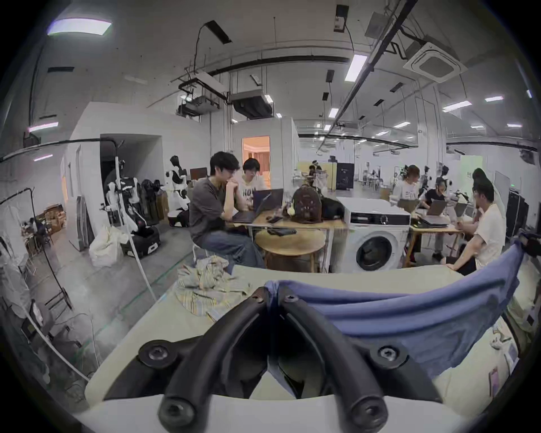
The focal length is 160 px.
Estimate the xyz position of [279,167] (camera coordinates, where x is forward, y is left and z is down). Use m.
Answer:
(5.808, -0.310, -1.834)

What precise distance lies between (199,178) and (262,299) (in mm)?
5346

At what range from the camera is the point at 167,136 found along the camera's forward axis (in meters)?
3.620

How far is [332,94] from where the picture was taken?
17.107ft

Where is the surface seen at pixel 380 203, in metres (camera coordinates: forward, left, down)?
(1.331, -1.067, -0.127)

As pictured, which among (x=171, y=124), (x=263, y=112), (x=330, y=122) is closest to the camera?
(x=171, y=124)

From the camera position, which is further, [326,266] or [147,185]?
[147,185]

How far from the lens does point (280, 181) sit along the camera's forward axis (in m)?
5.927

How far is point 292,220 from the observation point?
1.274m

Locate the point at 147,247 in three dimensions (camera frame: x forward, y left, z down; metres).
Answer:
(1.951, 1.876, 0.467)

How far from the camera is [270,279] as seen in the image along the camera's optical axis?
2.789 ft

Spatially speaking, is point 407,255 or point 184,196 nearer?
point 407,255

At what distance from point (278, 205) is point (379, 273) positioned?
1.062 metres

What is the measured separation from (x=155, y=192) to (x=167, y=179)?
3.336 feet

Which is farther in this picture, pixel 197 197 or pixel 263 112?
pixel 263 112

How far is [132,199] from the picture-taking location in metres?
2.060

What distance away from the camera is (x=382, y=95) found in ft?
14.848

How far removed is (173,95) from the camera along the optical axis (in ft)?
12.402

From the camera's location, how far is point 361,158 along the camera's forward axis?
6582 mm

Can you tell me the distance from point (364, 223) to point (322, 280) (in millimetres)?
602

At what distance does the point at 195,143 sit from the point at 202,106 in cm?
130.0

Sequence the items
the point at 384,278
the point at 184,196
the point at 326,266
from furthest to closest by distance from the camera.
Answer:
the point at 184,196 > the point at 326,266 > the point at 384,278

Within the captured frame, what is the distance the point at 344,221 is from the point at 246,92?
4.759 metres
